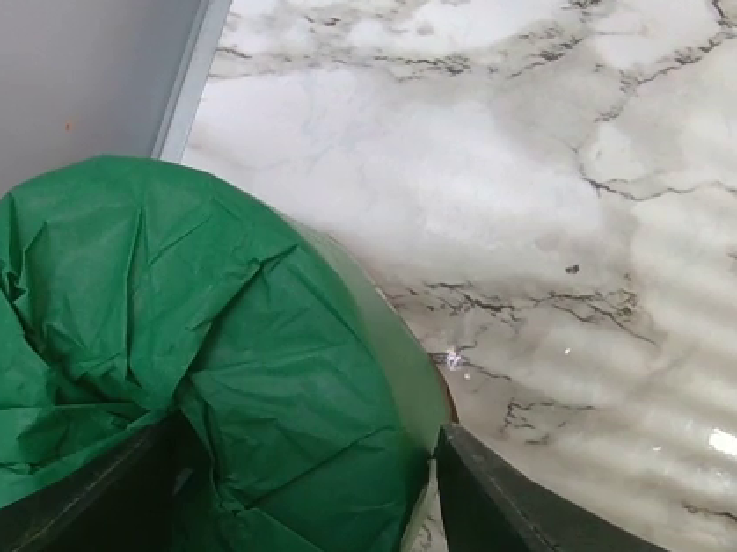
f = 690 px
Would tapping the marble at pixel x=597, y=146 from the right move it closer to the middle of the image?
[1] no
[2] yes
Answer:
2
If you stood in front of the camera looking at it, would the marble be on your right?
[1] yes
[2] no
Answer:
2
